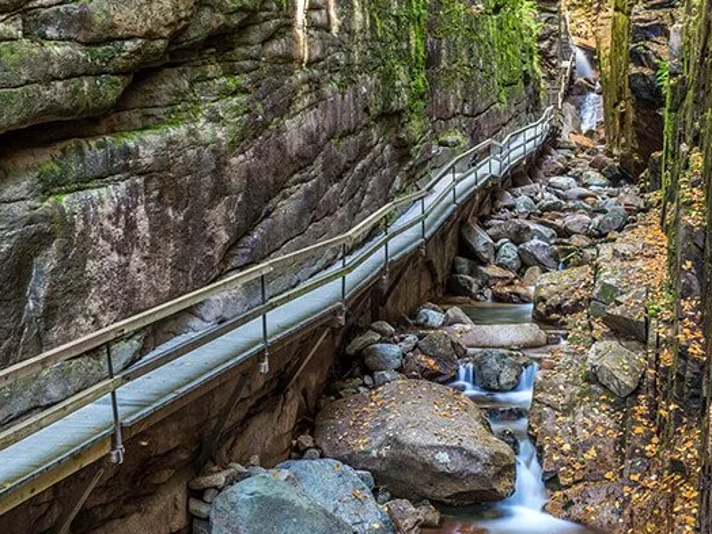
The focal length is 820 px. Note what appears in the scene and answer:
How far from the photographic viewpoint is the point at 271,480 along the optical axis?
929 centimetres

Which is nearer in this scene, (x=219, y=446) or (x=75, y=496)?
(x=75, y=496)

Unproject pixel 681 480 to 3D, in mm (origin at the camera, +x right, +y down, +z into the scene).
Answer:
(3741, 2453, 9199)

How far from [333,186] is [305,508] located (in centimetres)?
617

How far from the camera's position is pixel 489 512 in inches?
422

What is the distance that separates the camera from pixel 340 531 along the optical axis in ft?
29.8

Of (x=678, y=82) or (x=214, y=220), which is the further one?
(x=678, y=82)

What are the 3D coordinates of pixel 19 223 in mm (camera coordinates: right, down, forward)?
(-3154, -407, 7842)

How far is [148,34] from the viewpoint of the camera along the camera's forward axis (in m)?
9.09

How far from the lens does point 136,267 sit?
921cm

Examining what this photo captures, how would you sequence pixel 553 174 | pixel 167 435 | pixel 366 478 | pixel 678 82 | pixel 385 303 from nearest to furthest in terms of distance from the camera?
pixel 167 435 < pixel 366 478 < pixel 385 303 < pixel 678 82 < pixel 553 174

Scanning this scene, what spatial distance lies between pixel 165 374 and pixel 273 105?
4.45 metres

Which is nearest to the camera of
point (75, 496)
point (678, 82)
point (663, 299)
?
point (75, 496)

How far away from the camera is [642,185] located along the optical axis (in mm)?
26118

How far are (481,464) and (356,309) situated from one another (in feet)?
12.8

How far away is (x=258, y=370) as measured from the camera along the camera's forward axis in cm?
1022

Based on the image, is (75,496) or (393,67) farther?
(393,67)

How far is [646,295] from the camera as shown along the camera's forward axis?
14109 mm

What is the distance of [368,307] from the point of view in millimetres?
15024

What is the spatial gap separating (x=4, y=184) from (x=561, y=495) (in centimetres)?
778

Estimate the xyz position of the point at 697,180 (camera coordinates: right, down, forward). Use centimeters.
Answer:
(605, -154, 1419)

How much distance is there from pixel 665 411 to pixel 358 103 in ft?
24.4

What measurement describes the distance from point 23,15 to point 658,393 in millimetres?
9189
